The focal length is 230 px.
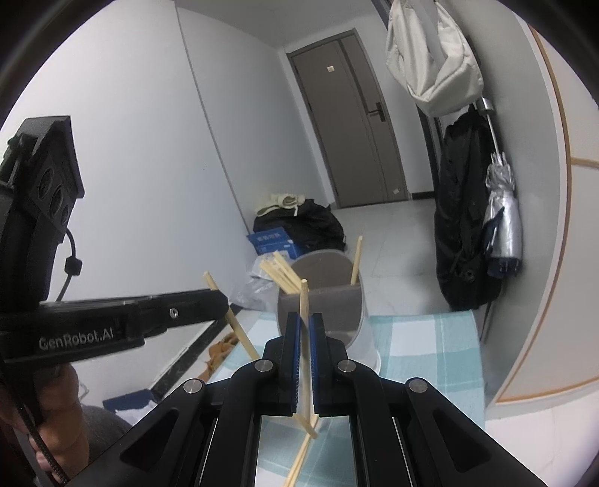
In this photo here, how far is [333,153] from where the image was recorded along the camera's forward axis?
7.804 feet

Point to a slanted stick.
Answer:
(240, 330)

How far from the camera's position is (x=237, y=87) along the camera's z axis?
137.6 cm

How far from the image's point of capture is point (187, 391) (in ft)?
0.20

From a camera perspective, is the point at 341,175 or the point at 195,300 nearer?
the point at 195,300

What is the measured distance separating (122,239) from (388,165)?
2.38 metres

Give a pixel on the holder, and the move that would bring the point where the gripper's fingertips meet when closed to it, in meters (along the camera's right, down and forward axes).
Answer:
(369, 345), offset (0.076, 0.067, 0.131)

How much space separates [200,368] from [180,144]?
1185 mm

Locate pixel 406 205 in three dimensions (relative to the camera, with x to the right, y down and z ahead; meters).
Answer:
(1.013, -0.544, 2.138)

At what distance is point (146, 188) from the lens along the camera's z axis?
0.87 m

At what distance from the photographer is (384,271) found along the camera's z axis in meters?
1.28

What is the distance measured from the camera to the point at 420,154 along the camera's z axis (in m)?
1.96

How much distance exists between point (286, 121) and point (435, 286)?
6.433ft

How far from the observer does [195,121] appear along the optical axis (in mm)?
1089

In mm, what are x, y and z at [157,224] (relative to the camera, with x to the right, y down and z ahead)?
(-715, -167, 940)

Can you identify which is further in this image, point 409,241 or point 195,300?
point 409,241

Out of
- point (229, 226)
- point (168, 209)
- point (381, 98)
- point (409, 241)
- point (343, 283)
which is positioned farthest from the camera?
point (381, 98)

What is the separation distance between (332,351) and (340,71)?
8.735 ft

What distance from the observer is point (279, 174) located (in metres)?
1.84
